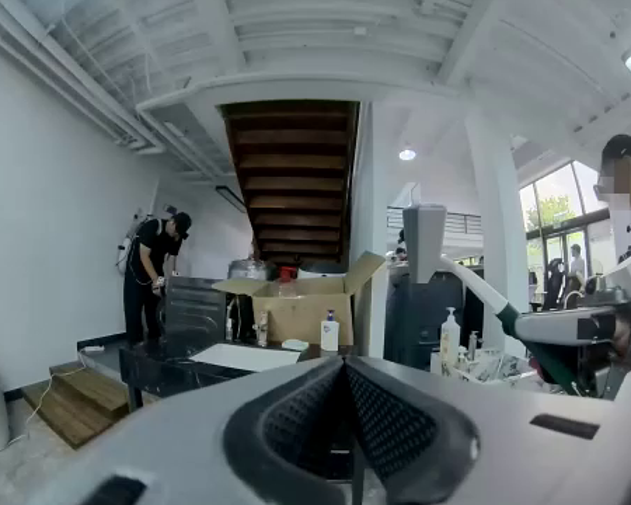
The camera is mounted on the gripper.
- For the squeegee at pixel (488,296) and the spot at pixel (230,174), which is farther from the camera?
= spot at pixel (230,174)
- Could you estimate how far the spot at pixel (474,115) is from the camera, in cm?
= 130.5
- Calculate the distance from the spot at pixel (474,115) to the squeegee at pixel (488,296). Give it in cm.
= 201.4
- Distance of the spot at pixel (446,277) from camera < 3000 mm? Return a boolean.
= true
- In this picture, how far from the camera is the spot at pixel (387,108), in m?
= 1.517
